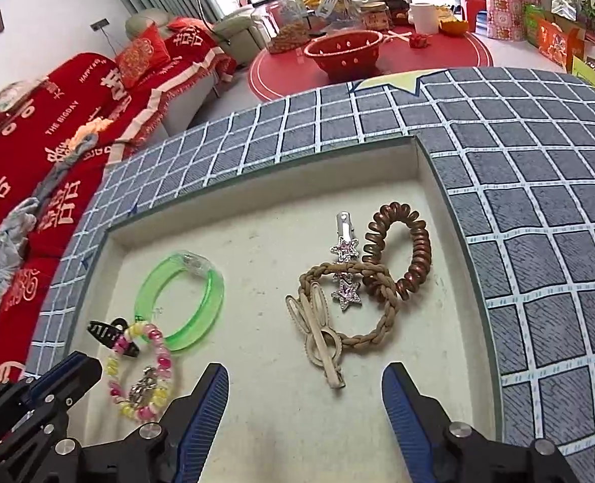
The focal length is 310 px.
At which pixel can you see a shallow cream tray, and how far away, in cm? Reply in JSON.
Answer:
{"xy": [262, 229], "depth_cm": 22.8}

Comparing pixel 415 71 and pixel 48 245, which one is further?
pixel 48 245

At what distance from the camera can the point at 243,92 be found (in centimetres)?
193.6

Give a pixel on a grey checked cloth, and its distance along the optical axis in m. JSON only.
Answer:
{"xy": [564, 250], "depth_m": 0.141}

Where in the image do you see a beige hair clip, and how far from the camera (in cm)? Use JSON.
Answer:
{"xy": [317, 336], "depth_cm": 15.2}

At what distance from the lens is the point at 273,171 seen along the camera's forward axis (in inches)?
8.66

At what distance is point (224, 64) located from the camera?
1942 millimetres

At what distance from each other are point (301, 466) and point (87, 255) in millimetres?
356

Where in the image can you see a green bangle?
(181,300)

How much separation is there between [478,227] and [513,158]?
0.084 meters

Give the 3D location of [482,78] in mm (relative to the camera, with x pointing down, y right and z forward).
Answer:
(-198, 207, 276)

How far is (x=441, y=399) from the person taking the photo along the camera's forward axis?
0.122 meters

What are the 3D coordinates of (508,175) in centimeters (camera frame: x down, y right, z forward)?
(-5.6, 15.4, 18.8)

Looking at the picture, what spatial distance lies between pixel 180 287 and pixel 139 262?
3.07 inches

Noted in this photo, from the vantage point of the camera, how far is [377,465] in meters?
0.113

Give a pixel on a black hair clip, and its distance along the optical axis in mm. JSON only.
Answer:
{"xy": [111, 336], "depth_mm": 193}

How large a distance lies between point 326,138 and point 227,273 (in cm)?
15.6

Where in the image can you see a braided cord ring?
(363, 331)

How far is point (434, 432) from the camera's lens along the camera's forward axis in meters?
0.067

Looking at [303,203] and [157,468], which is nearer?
[157,468]

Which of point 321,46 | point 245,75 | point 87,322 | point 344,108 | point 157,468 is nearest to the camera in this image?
point 157,468

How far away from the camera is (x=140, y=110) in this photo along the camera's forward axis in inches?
47.24

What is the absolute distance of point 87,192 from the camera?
0.878 metres
